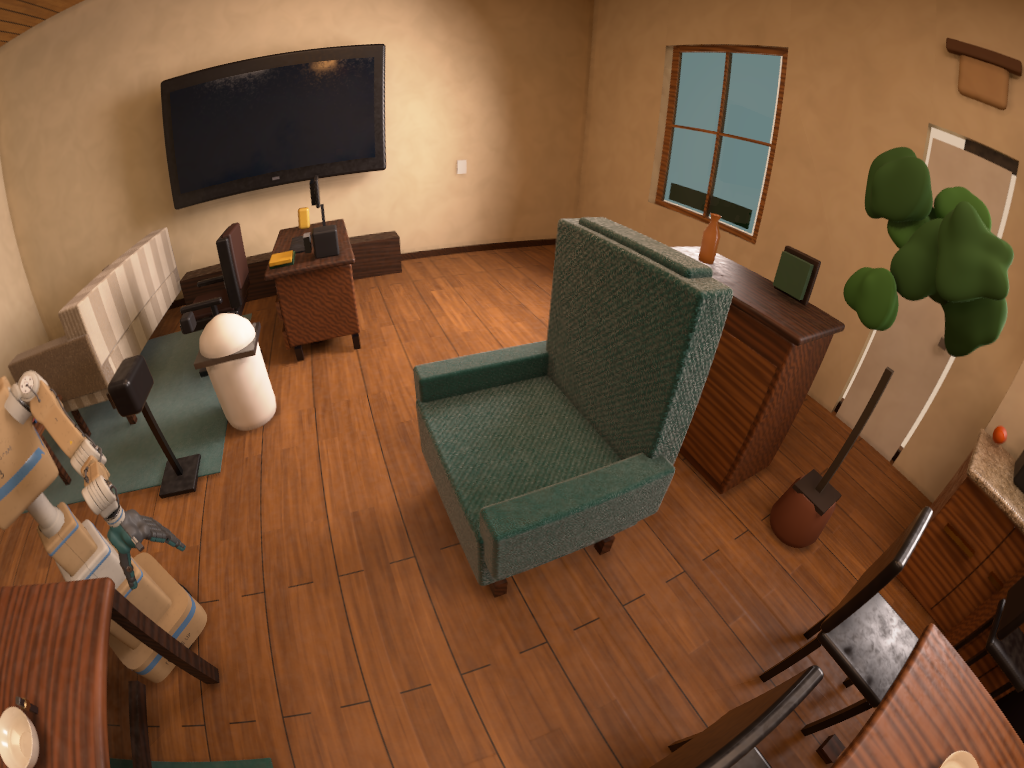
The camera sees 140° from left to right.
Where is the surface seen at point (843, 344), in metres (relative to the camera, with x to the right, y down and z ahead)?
(2.743, -0.327, 2.701)

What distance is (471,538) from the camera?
141.5 cm

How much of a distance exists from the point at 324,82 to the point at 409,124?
1230 millimetres

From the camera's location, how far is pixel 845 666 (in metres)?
0.905

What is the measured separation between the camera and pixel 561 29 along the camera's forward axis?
13.527 ft

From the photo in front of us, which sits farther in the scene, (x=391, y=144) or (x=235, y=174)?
(x=391, y=144)

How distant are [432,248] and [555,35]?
3423mm

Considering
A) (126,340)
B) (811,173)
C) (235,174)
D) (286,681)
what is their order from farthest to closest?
1. (235,174)
2. (811,173)
3. (126,340)
4. (286,681)

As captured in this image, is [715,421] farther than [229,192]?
No

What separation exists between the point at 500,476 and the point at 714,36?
4.479 metres

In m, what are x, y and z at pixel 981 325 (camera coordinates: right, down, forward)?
(1.845, -0.230, 0.879)

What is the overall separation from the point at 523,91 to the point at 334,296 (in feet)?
12.316

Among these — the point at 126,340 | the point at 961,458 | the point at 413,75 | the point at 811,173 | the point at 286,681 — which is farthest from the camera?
the point at 413,75

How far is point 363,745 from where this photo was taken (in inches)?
43.14

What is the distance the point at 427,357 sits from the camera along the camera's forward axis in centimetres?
329.4

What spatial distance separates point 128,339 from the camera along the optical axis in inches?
94.53

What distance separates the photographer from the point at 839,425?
277.9cm

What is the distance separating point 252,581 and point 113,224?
15.713 feet

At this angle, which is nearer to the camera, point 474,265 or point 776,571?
point 776,571

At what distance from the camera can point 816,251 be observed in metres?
2.742

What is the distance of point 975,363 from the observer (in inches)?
63.37

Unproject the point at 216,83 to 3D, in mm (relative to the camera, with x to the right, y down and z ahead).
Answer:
(-2995, -3046, 2708)

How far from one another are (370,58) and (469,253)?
2886mm
